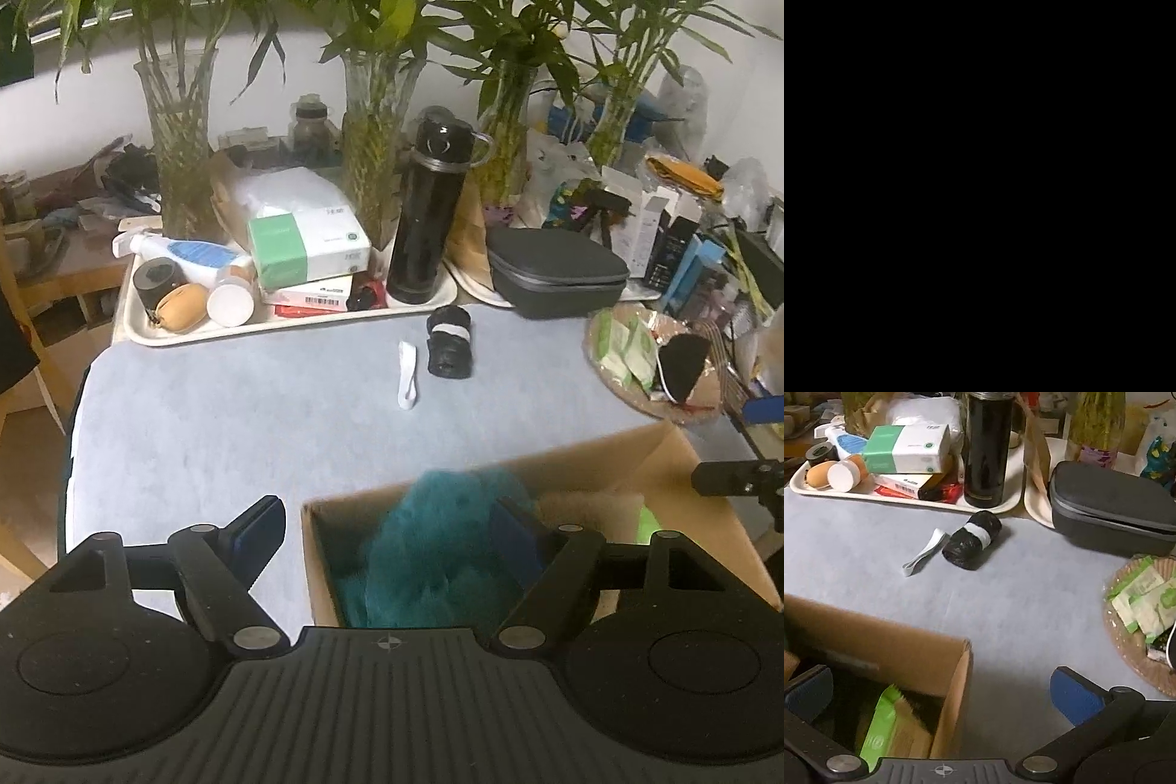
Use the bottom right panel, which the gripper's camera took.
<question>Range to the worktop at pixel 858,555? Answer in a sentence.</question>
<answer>The depth of the worktop at pixel 858,555 is 45.1 centimetres.</answer>
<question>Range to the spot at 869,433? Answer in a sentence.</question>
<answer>The depth of the spot at 869,433 is 53.8 centimetres.</answer>
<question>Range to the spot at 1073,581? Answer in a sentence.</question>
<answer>The depth of the spot at 1073,581 is 44.6 centimetres.</answer>
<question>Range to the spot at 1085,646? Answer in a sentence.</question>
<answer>The depth of the spot at 1085,646 is 38.5 centimetres.</answer>
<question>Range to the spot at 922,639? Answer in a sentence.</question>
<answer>The depth of the spot at 922,639 is 20.2 centimetres.</answer>
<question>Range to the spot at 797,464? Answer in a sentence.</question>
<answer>The depth of the spot at 797,464 is 96.2 centimetres.</answer>
